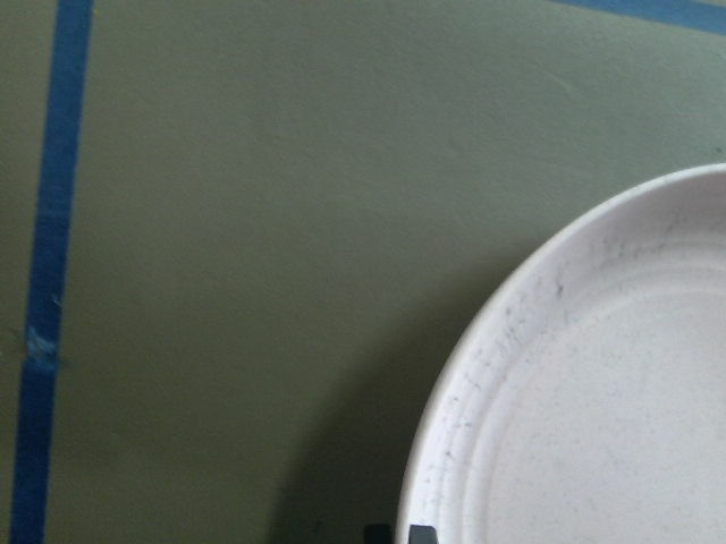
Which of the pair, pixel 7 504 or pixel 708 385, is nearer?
pixel 7 504

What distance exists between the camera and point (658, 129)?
7.28 inches

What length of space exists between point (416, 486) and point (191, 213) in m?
0.11

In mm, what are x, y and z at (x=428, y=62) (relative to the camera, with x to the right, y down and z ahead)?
(21, -69, 172)

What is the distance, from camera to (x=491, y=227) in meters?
0.18

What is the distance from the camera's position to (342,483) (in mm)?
174

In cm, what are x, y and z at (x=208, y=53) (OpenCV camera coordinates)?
(-4.8, -6.8, 16.2)

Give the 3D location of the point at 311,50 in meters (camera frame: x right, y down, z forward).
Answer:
(-0.016, -0.071, 0.166)

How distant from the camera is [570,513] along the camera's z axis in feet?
0.58

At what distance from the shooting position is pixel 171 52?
0.16 meters

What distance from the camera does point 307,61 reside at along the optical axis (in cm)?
16.6

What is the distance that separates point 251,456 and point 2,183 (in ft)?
0.37

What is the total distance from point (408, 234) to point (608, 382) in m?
0.08

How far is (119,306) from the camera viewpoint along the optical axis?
6.35 inches

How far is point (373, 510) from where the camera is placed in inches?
6.94

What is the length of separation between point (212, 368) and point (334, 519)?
6.4 cm

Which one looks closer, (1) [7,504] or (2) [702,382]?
(1) [7,504]

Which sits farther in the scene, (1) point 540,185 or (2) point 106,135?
(1) point 540,185

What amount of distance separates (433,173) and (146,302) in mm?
100

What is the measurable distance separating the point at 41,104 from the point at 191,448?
113 mm

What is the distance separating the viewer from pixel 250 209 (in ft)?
0.54
